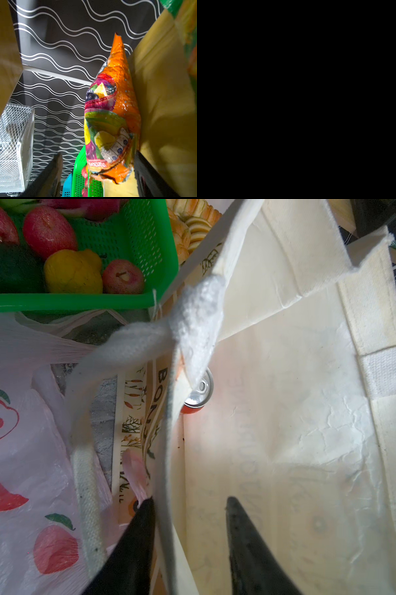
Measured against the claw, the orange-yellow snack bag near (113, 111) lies right.
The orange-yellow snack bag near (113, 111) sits 4.4 inches from the camera.
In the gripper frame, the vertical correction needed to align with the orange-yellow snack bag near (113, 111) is 0.9 inches up.
